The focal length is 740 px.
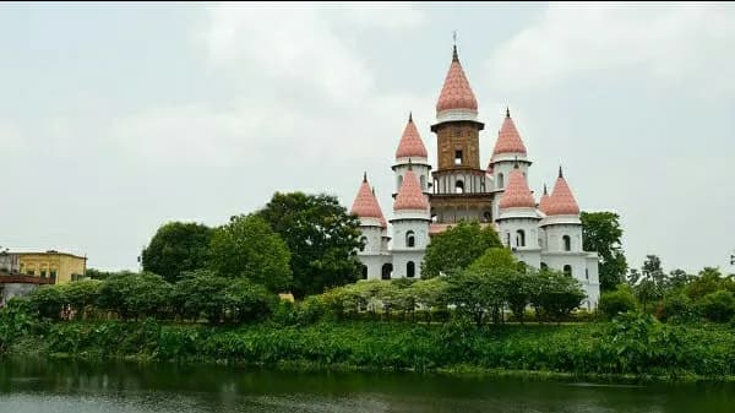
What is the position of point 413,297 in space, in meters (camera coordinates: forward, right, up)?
(35.12, 2.18, -4.30)

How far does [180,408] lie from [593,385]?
47.8 ft

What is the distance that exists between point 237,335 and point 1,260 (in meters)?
29.6

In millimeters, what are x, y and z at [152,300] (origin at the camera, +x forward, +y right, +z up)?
(38219, -11087, -4865)

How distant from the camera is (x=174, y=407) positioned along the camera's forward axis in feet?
72.8

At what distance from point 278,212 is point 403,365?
16.2 meters

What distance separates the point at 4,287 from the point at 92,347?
456 inches

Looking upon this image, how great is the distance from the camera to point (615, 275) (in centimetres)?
5619

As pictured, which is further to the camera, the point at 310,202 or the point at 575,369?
the point at 310,202

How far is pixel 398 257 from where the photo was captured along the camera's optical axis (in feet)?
155

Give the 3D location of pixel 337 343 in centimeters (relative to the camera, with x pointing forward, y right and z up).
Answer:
(3453, -140, -639)

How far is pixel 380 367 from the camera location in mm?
33219

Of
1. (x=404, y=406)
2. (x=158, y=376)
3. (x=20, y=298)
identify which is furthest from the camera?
(x=20, y=298)

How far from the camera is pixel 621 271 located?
56469 millimetres

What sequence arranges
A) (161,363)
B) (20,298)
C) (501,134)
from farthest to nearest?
(501,134)
(20,298)
(161,363)

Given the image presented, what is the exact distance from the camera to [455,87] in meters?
52.2

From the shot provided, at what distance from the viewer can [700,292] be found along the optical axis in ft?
123

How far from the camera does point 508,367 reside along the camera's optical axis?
31688 millimetres

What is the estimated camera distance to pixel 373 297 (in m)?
36.6

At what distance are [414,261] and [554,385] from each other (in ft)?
67.6

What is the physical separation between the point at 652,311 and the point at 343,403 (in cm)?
1898

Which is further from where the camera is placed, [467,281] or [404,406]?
[467,281]

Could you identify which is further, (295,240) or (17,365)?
(295,240)
